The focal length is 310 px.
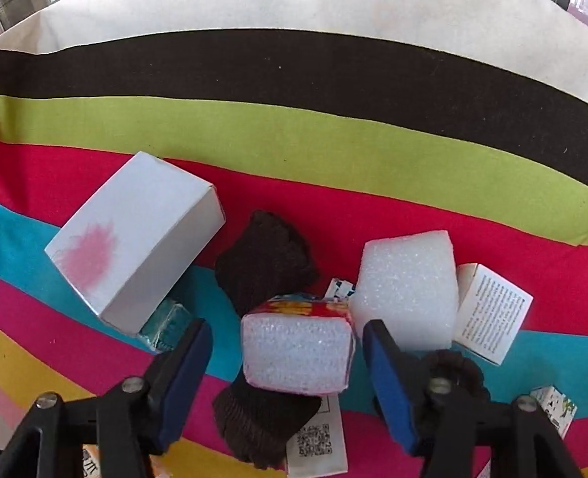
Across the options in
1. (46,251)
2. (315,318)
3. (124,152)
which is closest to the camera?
(315,318)

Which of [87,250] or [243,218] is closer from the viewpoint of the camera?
[87,250]

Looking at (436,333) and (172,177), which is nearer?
(436,333)

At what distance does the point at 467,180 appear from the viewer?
0.147 m

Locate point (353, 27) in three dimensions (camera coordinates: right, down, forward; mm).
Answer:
(29, -101, 122)

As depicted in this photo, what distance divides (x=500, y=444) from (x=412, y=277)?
8.1 cm

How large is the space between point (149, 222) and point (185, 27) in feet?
0.383

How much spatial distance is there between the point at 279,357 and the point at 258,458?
0.181ft

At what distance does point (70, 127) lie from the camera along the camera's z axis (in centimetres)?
19.4

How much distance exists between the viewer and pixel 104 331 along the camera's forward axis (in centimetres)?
17.3

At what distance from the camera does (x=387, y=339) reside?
101 millimetres

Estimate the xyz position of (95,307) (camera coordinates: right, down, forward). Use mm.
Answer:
(-90, 31, 119)

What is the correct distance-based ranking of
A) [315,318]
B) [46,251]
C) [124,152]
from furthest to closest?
[124,152] → [46,251] → [315,318]

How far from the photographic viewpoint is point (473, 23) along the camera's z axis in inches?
3.90

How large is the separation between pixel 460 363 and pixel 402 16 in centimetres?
15.8

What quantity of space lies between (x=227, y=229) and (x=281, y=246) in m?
0.045

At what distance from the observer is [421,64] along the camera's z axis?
122 mm

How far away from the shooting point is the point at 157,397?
0.069 m

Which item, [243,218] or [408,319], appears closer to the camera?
[408,319]

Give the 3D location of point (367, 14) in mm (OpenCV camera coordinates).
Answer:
(35, -105, 116)

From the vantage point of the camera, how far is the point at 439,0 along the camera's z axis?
0.324 feet

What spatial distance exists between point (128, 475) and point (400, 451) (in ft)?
0.484

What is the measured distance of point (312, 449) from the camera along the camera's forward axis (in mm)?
126
